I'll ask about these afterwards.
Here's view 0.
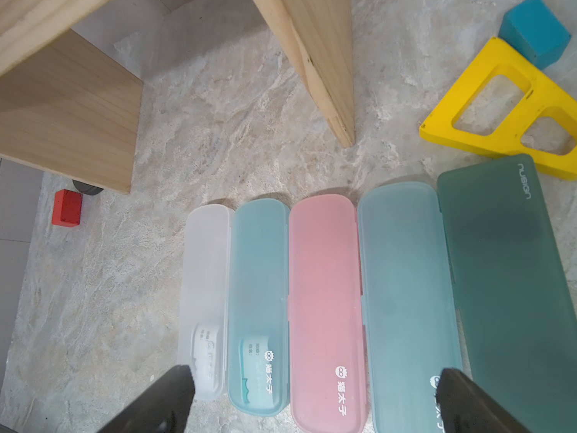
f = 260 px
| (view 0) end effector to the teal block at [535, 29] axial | 8 inches. |
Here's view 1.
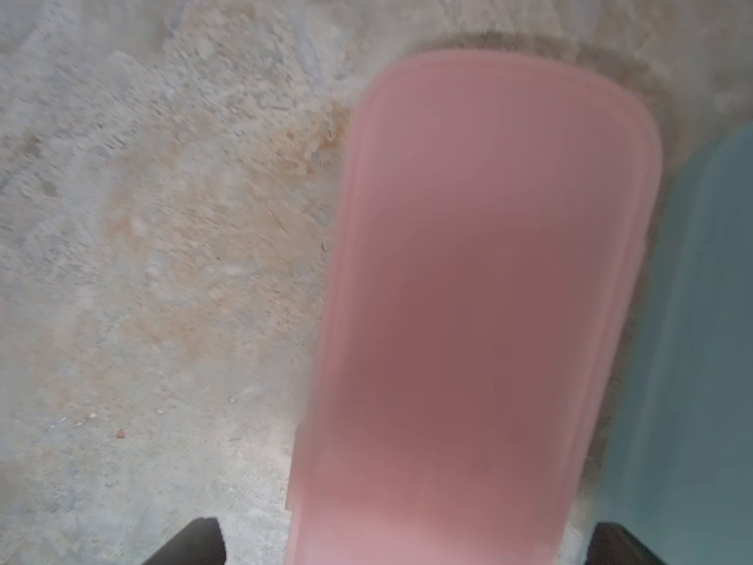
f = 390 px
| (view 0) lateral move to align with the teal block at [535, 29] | 7 inches to the right. |
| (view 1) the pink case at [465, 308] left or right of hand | Right. |
